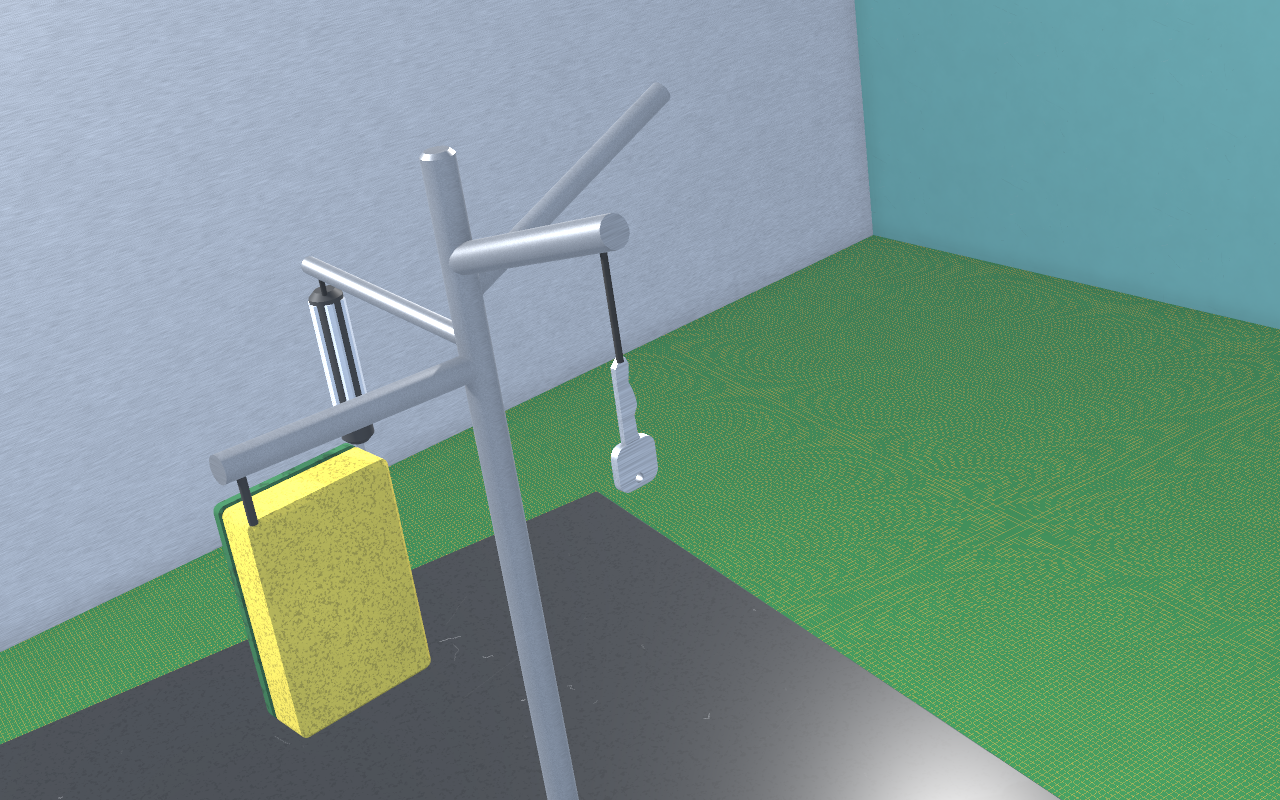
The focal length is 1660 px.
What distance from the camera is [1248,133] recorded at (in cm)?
323.4

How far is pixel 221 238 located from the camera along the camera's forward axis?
297.0 centimetres

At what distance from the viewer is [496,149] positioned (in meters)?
3.317

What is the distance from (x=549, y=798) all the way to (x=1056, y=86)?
304.4cm

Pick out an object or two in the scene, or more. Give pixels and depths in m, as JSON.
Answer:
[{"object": "screwdriver", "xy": [339, 353], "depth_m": 0.762}, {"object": "key", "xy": [633, 444], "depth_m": 0.618}]

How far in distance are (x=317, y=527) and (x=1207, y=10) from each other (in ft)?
9.667

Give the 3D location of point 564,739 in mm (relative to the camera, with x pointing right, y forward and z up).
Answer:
(-34, 755, -155)

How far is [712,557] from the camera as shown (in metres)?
2.851

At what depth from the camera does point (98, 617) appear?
2951 millimetres

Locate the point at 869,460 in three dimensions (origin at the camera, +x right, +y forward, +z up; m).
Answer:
(0.427, 3.087, -0.113)

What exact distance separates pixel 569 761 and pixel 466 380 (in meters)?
0.201

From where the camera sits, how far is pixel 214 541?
3115 mm

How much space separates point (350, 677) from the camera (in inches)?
26.32

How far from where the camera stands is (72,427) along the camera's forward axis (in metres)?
2.874

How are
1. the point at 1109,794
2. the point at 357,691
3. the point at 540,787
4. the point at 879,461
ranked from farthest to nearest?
1. the point at 879,461
2. the point at 1109,794
3. the point at 540,787
4. the point at 357,691

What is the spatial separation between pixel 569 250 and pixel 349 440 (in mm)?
235

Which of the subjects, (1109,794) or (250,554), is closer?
(250,554)

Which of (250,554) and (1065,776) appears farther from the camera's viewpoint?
(1065,776)
